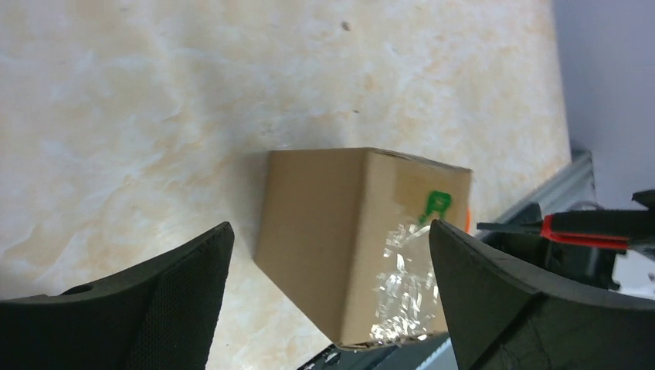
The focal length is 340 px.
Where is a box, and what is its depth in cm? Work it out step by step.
Position in the image: (355, 200)
Edges: (345, 347), (373, 149)
Span in pixels = √((373 - 345)² + (347 - 149)²) = 200 px
True span ≈ 11.5 cm
Distance = focal length · true span / span in pixels = 340 · 11.5 / 200 = 19.6 cm
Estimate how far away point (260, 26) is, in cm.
32.9
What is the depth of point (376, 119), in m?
0.41
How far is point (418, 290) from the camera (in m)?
0.21
